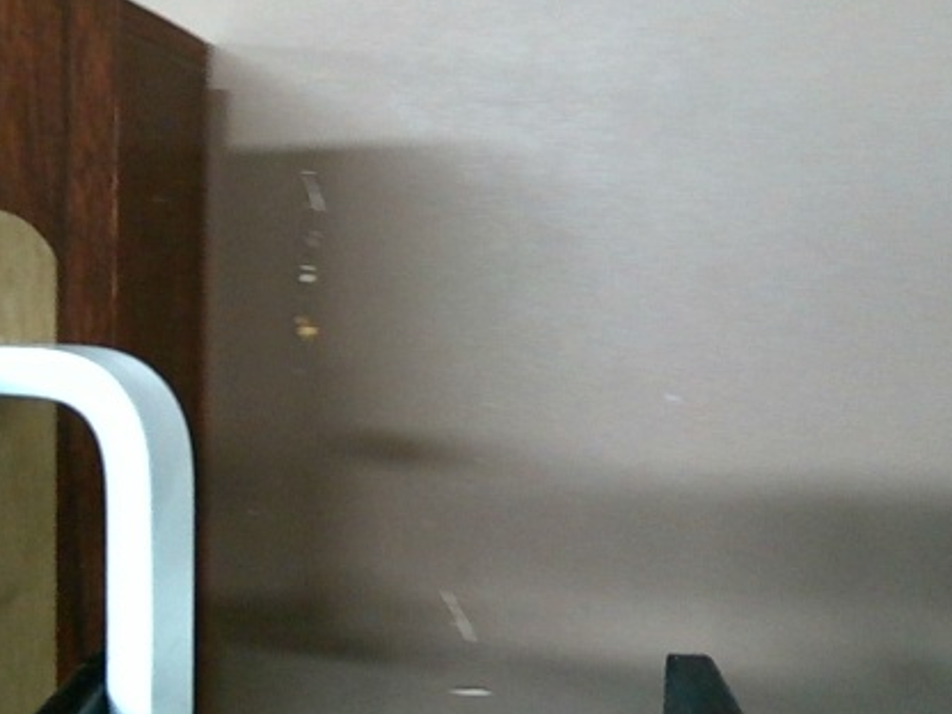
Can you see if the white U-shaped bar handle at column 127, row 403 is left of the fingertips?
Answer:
Yes
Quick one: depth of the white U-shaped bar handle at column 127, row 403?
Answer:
~13.4 centimetres
